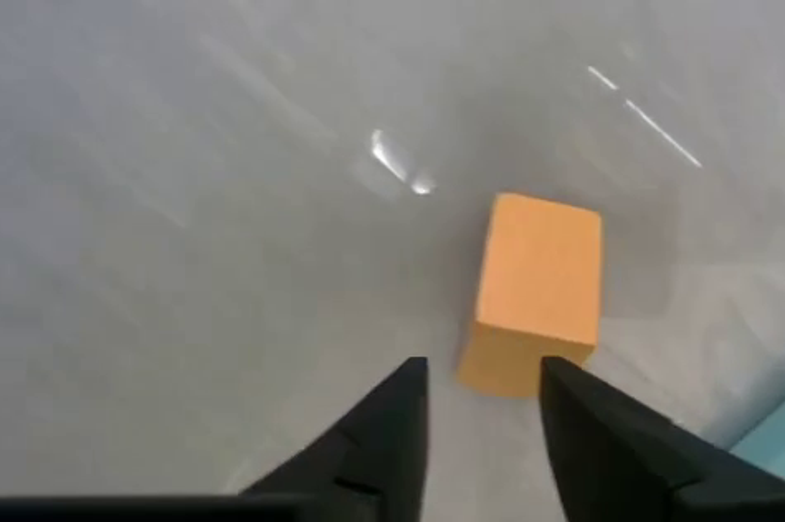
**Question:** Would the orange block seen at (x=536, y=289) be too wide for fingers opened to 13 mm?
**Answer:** yes

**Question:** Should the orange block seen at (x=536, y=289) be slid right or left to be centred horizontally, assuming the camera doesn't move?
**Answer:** left

